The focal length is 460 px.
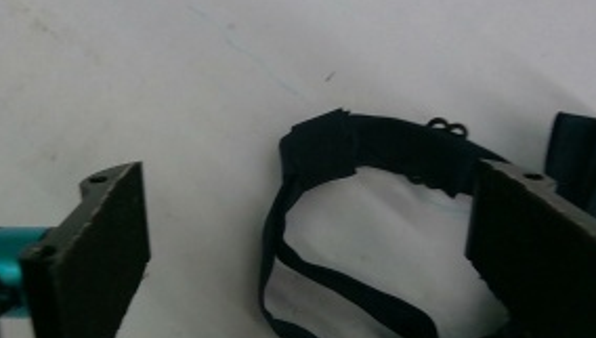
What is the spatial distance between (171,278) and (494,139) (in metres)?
0.112

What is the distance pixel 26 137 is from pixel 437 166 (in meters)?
0.130

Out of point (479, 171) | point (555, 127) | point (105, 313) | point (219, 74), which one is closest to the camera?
point (105, 313)

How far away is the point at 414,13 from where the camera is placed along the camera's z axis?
162 mm

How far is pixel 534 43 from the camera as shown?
163mm

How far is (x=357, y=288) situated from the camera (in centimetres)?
13.6

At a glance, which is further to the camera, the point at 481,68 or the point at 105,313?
the point at 481,68

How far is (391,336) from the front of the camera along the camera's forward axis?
0.137 metres

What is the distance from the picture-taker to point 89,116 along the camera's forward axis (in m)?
0.145

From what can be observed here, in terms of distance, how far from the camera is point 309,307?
0.137 m

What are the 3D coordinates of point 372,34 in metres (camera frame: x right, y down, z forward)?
(0.025, -0.046, 0.159)

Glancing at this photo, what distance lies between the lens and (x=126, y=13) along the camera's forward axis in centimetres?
15.4

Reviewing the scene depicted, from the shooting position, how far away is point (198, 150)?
0.477 ft

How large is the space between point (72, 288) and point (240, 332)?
0.079m

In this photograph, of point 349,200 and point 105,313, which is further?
point 349,200

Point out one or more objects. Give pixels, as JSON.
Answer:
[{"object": "dark navy fabric bow tie", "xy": [380, 236]}]

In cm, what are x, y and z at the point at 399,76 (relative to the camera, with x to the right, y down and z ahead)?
(3.4, -3.1, 15.7)

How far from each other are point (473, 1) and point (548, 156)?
0.067 metres
